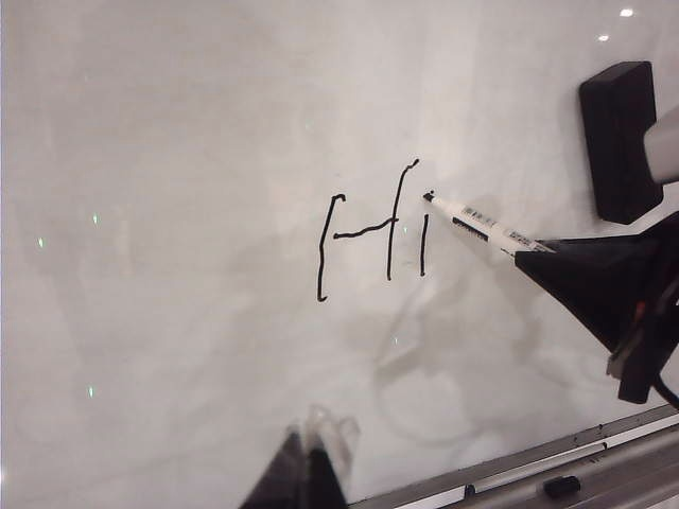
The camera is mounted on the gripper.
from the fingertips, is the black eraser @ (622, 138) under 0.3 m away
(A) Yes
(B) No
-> B
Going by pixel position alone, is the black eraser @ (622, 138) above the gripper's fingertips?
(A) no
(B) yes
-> B
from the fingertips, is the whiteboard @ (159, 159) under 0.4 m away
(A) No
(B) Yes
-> B
